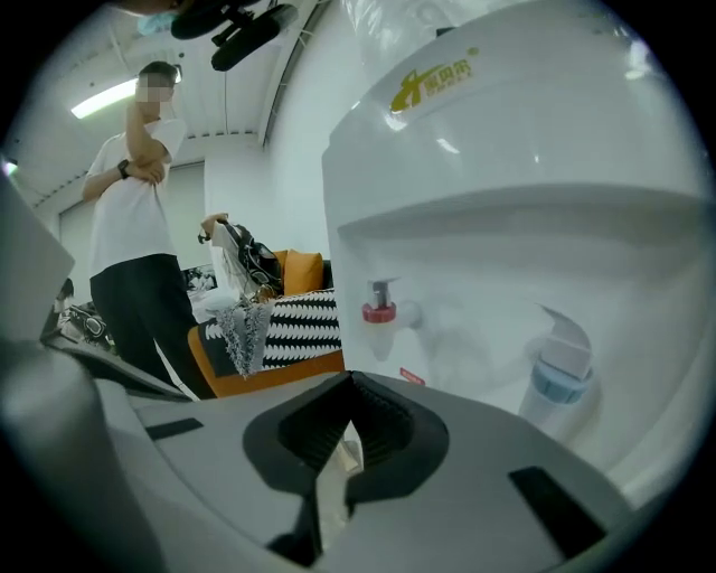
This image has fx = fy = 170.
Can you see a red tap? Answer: Yes.
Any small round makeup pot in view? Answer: No.
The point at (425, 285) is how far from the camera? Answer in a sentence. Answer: The depth is 13.0cm.
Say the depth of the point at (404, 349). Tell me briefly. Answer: Close to 16.4cm.
